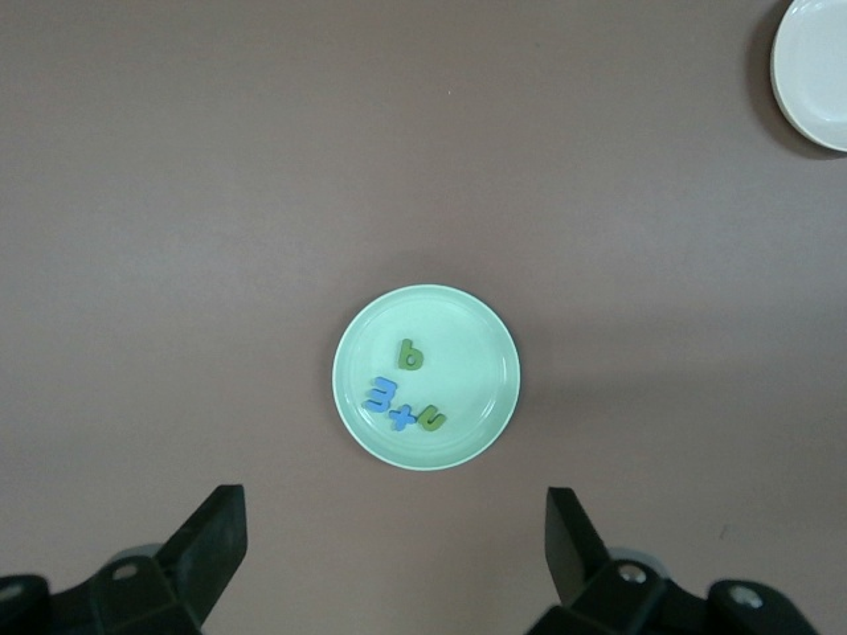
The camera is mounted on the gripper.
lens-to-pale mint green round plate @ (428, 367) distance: 56.7 cm.
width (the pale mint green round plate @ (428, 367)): 19.9 cm.
